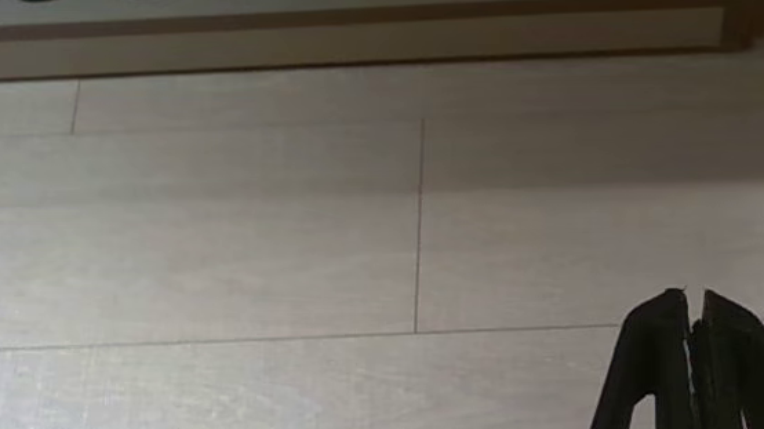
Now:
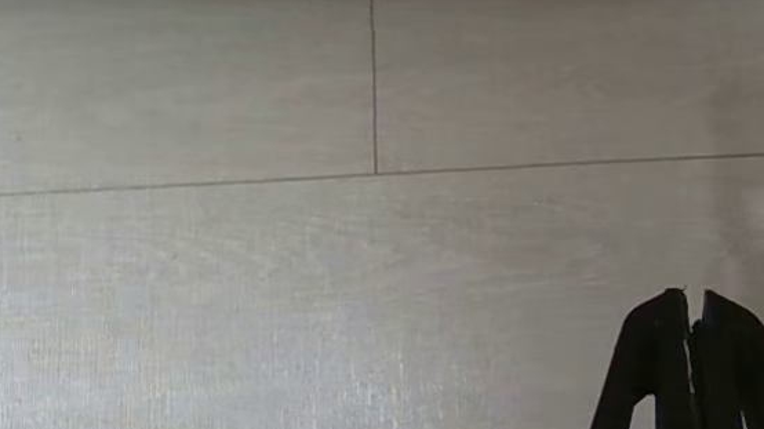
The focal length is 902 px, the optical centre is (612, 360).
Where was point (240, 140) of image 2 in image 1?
[302, 304]
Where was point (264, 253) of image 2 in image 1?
[313, 397]
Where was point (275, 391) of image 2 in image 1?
out of view
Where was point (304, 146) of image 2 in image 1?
[355, 310]
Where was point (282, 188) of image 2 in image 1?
[334, 343]
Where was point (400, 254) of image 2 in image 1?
[432, 400]
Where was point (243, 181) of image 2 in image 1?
[301, 337]
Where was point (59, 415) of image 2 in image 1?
out of view
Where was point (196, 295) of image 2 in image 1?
out of view
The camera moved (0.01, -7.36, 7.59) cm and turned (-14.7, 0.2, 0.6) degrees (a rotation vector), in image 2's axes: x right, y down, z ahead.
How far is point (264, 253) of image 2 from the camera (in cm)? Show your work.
In image 1: (313, 397)
Lens distortion: small
Without the rotation = (313, 397) rotated by (14.7, -0.2, -0.6) degrees = (302, 166)
Parallax in y = 166 - 253 = -87 px
Pixels from centre = 166 - 360 = -194 px
Depth = (focal length * move down - pixels from centre * move ahead) / parallax = (902 * (-7.36) - (-194) * 7.59) / (-87) = (-6638.72 - (-1472.46)) / (-87) = -5166.26 / (-87) = 59.4 cm
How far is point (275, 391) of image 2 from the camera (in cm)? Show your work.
In image 1: out of view, so can't triangulate
Estimated depth ~ 59.9 cm
